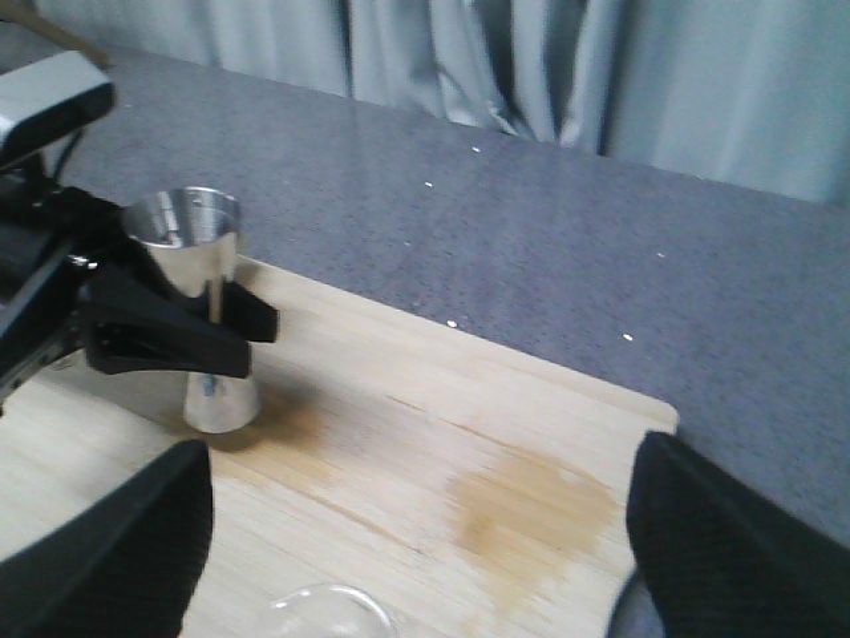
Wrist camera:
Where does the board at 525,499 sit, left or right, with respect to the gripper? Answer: Right, judging by the image.
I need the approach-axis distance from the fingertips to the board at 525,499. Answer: 0.168 m forward.
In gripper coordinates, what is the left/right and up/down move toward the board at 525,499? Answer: Go 0.049 m right and 0.131 m down.
